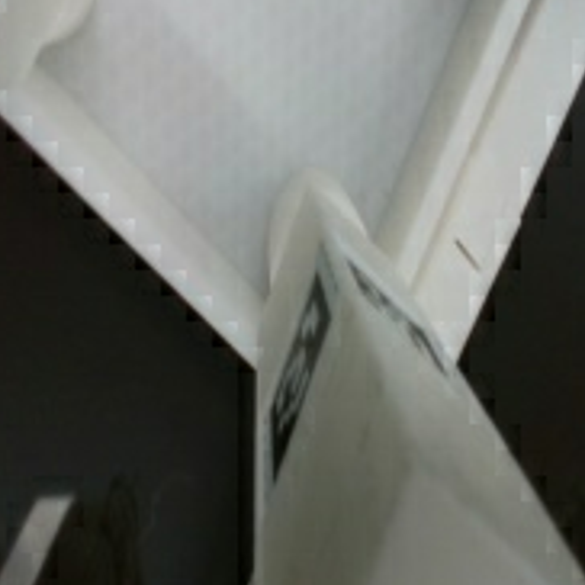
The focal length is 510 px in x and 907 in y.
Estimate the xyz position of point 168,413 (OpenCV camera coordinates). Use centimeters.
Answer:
(-4.7, 2.6, 19.6)

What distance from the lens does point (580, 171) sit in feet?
0.63

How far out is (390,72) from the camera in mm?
176

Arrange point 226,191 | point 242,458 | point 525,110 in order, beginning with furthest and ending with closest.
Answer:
point 242,458, point 226,191, point 525,110

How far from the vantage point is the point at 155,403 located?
19.4 centimetres

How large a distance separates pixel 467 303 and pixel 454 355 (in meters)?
0.01

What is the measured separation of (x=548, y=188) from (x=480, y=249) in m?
0.05

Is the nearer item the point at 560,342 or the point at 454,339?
the point at 454,339

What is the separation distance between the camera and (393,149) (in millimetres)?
181

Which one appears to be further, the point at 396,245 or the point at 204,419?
the point at 204,419

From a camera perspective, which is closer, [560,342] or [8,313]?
[8,313]

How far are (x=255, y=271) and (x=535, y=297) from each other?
11.2cm

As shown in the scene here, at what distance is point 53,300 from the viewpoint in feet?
0.60

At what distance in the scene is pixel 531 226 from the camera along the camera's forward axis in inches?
7.63

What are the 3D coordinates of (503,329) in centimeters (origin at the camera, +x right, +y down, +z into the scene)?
(8.5, 0.8, 20.1)

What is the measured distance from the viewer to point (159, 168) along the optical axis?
0.17 m

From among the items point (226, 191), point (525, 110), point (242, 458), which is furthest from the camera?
point (242, 458)

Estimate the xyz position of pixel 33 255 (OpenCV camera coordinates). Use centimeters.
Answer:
(-8.9, -0.7, 18.0)

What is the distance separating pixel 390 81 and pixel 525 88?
0.146ft

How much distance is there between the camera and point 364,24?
0.17 m

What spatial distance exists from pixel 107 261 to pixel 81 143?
32 mm

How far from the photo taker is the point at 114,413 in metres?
0.19

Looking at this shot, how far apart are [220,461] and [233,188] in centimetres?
6.2
